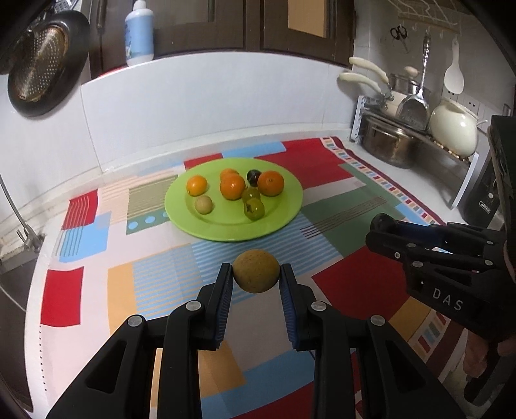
Width across the orange @ (271, 182), please. No need to be exact. Write numbers in words.
four centimetres
Could you tell me whether the tan round fruit @ (255, 268) would fit into a gap 5 centimetres wide? (yes/no)
yes
please estimate depth for the tan round fruit @ (255, 268)
No need to be exact. Write numbers in words.
eleven centimetres
Judging from the image, how far is the orange @ (271, 182) from the green plate @ (226, 223)? No need to be exact. Write numbers in words.
nine centimetres
